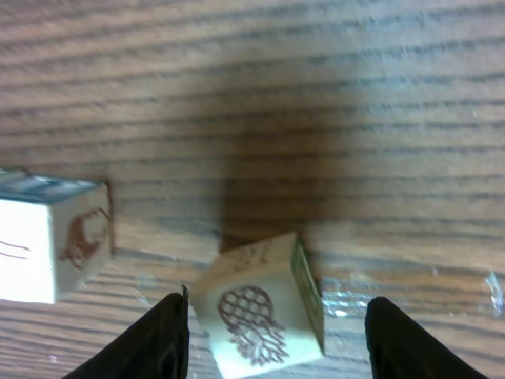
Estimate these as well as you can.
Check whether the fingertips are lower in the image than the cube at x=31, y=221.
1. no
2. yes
2.

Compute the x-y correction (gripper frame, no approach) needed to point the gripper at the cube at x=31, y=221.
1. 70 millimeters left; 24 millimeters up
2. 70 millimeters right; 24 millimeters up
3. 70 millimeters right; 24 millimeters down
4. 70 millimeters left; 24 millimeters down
1.

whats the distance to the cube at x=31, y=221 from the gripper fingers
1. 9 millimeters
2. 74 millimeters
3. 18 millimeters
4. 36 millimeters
2.

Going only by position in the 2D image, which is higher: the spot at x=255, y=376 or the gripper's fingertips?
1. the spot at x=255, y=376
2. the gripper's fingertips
2.

